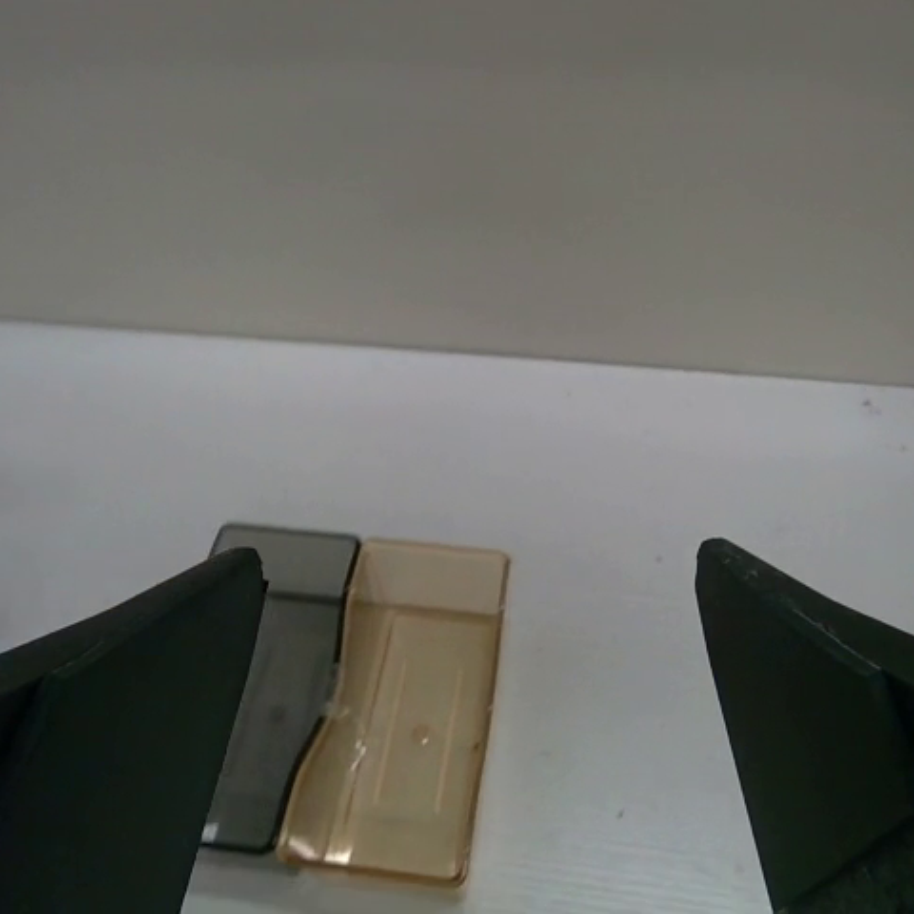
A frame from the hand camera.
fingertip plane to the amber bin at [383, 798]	3.2 centimeters
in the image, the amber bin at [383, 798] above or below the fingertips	Below
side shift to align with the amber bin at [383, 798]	Left 5.6 centimeters
